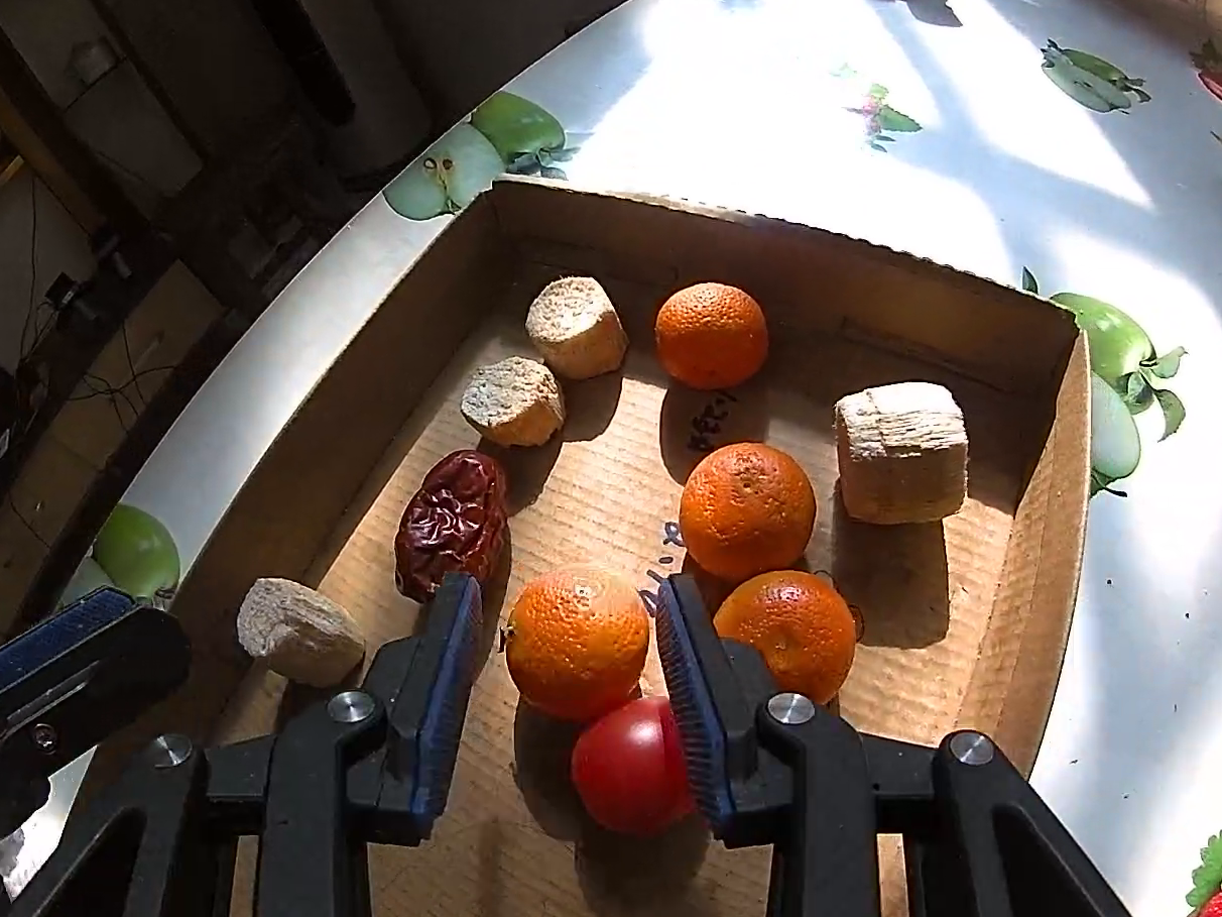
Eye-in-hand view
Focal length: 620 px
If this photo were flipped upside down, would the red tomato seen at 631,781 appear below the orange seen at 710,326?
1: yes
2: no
2: no
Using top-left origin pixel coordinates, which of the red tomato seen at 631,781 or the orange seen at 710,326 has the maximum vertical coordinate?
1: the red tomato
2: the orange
1: the red tomato
